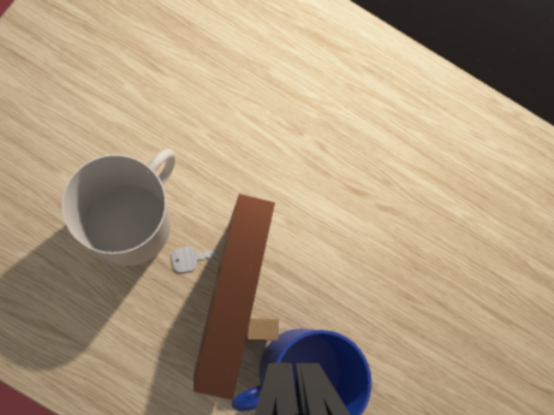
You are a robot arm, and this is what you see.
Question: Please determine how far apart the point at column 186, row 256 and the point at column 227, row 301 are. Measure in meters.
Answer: approximately 0.155 m

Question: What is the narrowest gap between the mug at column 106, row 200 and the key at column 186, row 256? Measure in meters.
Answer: approximately 0.012 m

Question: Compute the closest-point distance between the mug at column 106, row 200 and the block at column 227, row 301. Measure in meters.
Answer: approximately 0.059 m

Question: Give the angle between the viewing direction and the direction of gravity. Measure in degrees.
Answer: approximately 15 deg

